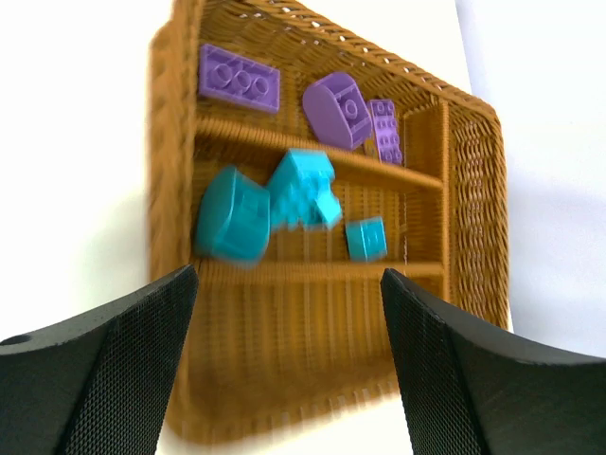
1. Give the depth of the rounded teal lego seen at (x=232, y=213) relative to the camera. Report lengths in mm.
218mm
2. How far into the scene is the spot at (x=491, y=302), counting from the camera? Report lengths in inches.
16.7in
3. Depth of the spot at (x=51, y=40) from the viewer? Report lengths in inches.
8.4in
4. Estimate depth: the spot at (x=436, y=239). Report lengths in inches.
14.0in
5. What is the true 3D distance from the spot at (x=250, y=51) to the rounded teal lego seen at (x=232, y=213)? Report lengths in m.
0.147m
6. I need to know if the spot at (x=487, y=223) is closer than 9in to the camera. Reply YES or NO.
NO
